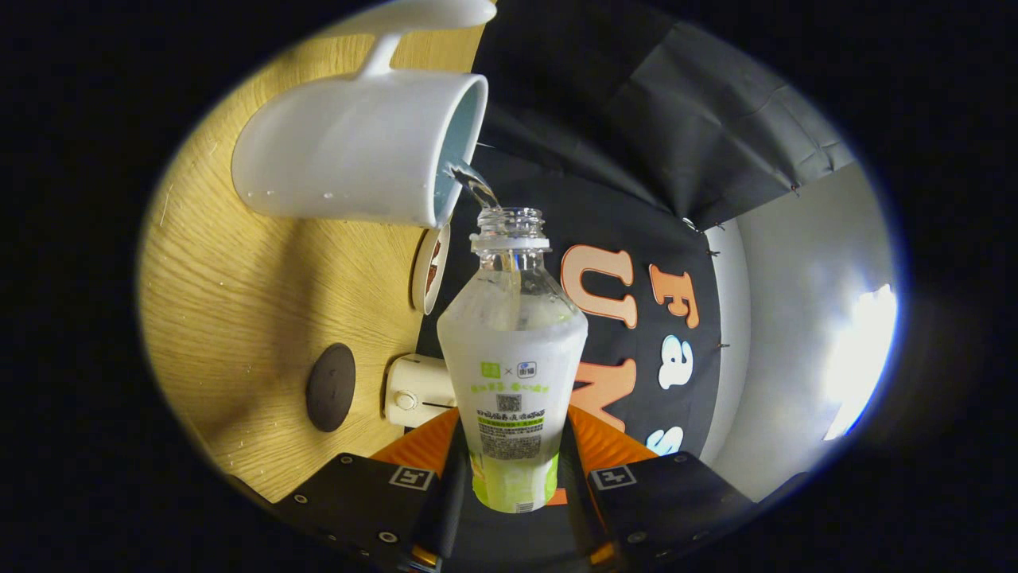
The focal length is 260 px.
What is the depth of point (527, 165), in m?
0.840
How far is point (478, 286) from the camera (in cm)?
9.0
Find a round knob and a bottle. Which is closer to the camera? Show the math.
Round knob: at (404, 399), depth ≈ 30.7 cm
Bottle: at (510, 321), depth ≈ 8.0 cm
Compare the depths: 8.0 < 30.7
Closer to the camera: bottle
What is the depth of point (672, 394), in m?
0.758
